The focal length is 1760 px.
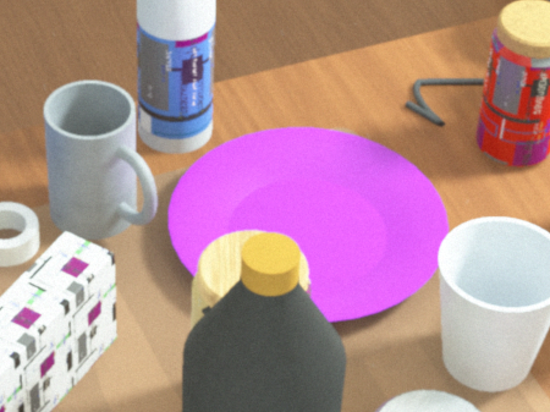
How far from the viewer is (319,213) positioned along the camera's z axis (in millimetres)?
1361

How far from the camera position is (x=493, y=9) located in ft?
8.791

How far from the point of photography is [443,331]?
48.69 inches

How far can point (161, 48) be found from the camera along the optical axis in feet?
4.396

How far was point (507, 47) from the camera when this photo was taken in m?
1.343

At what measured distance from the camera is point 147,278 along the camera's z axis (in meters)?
1.308

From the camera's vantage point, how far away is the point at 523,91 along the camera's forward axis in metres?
1.357
